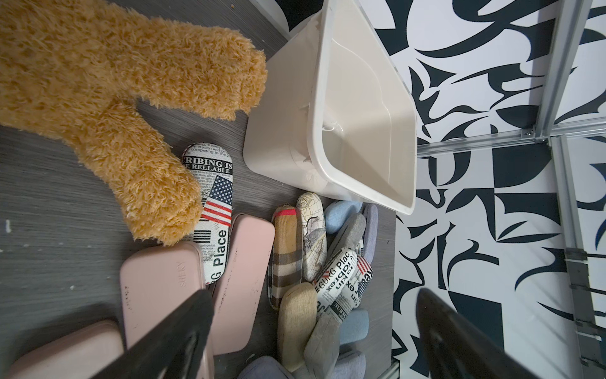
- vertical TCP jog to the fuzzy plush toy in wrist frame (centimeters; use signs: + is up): 10
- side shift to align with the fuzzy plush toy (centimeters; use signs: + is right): -16
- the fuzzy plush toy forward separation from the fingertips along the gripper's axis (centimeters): 11
